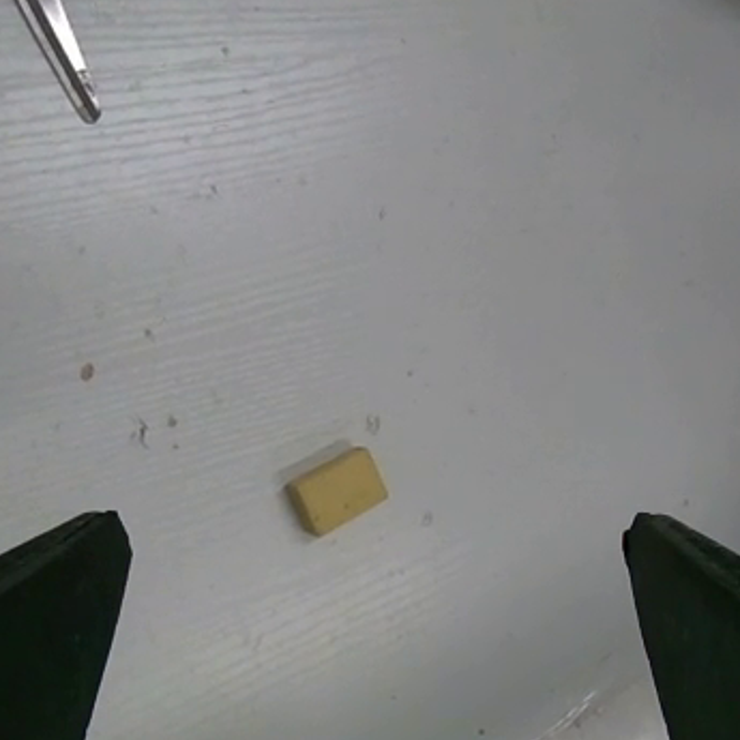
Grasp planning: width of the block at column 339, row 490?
About 2.4 centimeters.
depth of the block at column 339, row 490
Looks like 31.5 centimeters.
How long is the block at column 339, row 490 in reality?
I'd put the block at column 339, row 490 at 3.5 centimeters.
